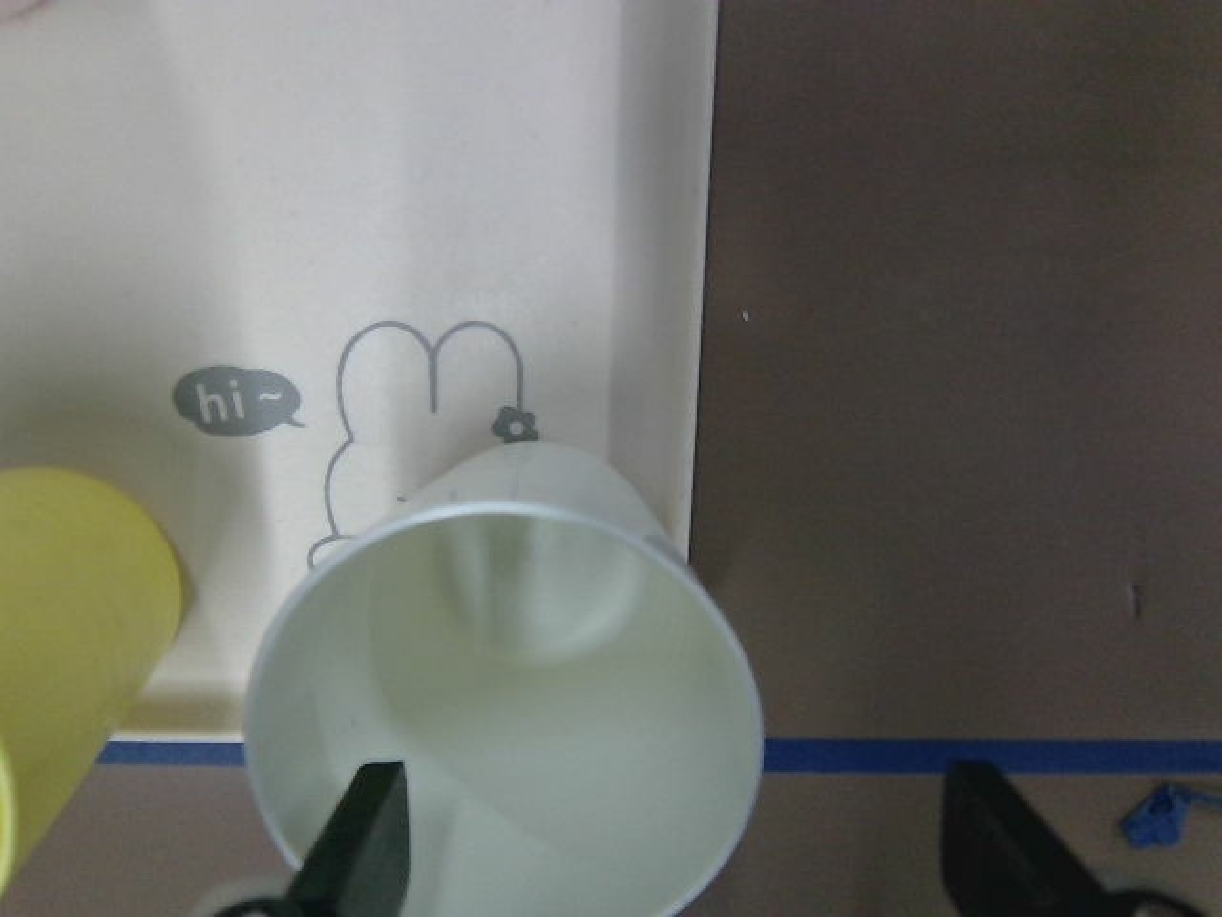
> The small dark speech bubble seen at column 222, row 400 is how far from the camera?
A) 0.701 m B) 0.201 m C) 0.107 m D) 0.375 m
B
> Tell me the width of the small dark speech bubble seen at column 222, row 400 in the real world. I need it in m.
0.015 m
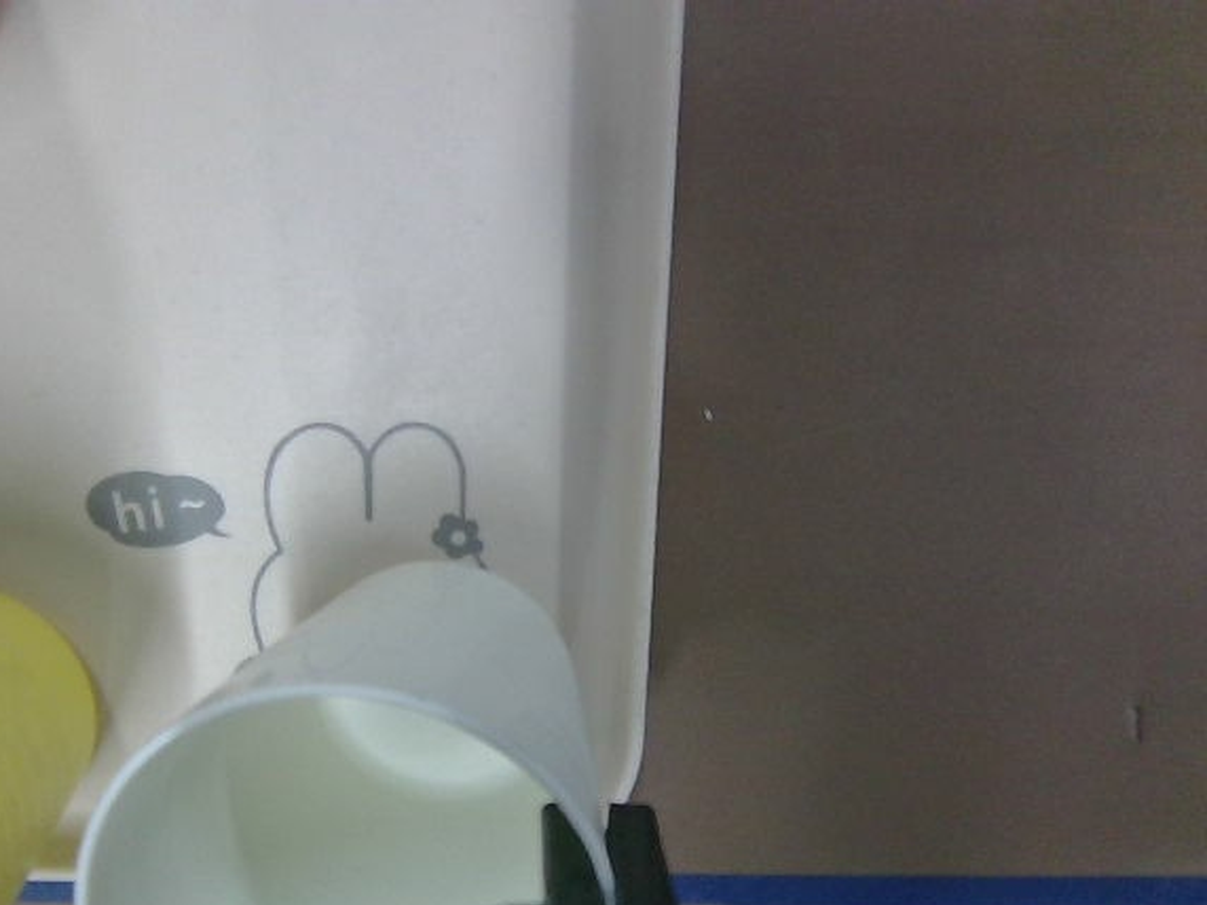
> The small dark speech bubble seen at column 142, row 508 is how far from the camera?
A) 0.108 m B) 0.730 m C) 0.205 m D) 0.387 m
C
